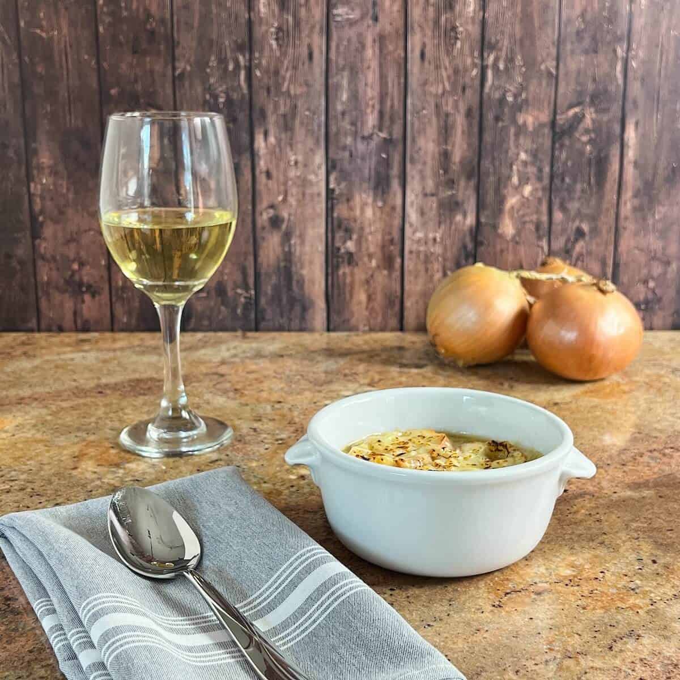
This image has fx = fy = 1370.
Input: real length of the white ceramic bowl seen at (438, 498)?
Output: Roughly 148 mm
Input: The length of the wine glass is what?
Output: Roughly 200 mm
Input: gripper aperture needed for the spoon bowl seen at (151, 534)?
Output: Roughly 36 mm
